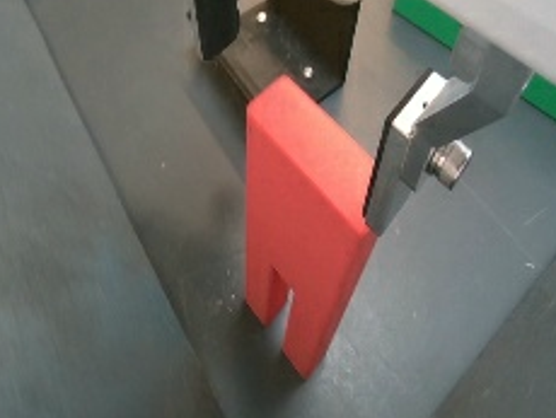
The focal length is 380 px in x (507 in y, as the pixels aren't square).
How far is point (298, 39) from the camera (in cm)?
39.3
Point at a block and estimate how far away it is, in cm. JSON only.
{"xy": [308, 180], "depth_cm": 15.1}
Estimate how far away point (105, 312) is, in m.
0.227
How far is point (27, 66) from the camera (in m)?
0.330
